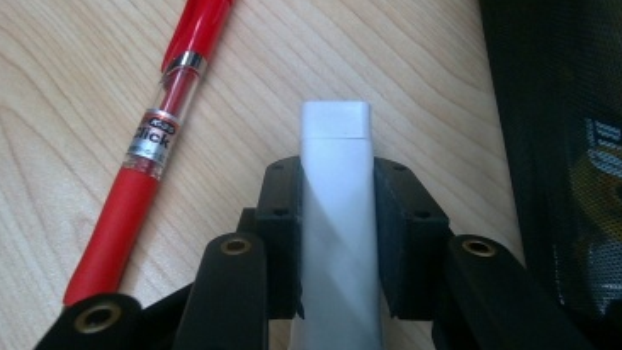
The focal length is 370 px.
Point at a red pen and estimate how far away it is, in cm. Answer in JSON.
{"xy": [96, 279], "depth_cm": 9.7}
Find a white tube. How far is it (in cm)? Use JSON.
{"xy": [335, 342], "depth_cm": 8.0}
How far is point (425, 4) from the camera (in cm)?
14.3
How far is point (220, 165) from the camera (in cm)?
11.8
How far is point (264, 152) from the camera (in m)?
0.12
